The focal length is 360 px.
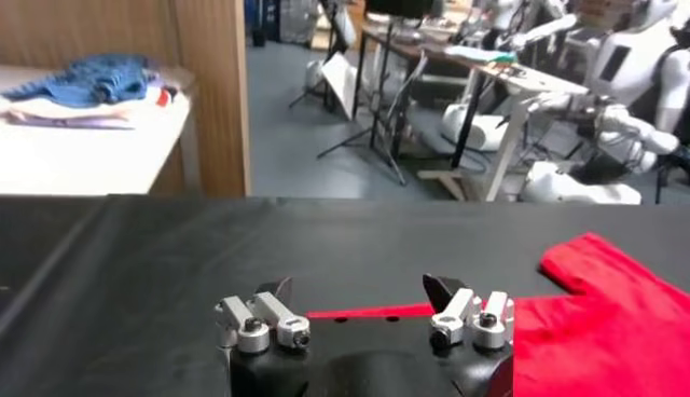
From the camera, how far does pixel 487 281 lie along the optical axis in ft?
1.421

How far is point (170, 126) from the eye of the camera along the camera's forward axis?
2.359 ft

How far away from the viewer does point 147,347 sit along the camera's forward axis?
12.01 inches

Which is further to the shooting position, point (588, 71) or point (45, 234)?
point (588, 71)

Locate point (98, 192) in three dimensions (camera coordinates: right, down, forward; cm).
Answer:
(-35.1, -1.0, 49.9)

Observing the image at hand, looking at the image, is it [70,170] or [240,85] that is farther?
[240,85]

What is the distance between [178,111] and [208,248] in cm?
49.8

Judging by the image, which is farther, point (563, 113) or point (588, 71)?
point (588, 71)

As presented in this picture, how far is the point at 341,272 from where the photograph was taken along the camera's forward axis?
414 millimetres

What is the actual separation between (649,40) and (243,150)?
1.861 meters

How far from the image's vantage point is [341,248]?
44.8 centimetres

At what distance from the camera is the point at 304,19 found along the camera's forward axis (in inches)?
210.01

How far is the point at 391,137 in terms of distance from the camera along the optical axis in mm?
2586

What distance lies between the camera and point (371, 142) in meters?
2.403

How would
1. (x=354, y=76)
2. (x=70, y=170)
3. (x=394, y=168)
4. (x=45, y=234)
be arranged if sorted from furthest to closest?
(x=354, y=76), (x=394, y=168), (x=70, y=170), (x=45, y=234)

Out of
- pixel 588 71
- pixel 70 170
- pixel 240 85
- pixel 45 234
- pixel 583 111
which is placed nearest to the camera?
pixel 45 234

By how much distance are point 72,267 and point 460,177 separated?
2.257 metres

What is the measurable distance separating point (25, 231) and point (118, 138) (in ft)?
0.906

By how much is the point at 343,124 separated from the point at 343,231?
2603mm

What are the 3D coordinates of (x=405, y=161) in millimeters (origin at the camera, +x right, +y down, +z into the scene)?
(430, -272, 2528)

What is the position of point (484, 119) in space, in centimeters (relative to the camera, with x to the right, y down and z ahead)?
(108.5, -62.6, 275.4)

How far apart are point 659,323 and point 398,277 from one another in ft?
0.961

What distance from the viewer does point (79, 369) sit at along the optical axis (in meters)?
0.283
